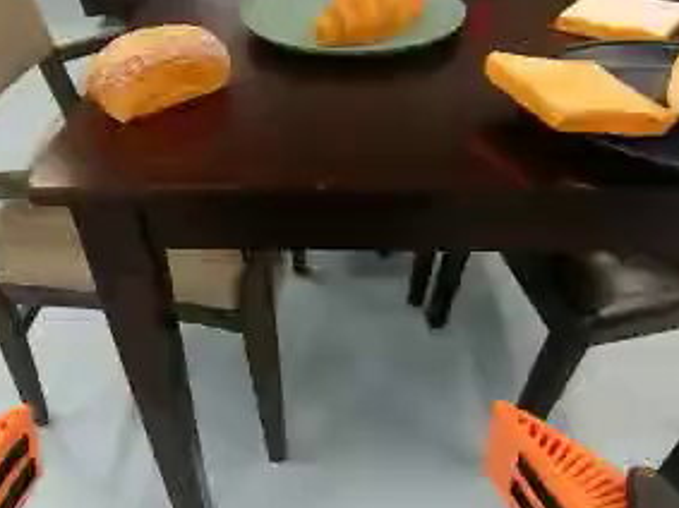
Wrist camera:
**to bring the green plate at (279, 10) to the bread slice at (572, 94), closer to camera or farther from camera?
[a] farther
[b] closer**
b

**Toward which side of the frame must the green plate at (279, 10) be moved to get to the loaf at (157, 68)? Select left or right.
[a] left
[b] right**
a

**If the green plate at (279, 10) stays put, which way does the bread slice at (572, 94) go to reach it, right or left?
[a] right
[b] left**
b

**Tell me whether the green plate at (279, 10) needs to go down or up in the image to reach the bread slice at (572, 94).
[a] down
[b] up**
a

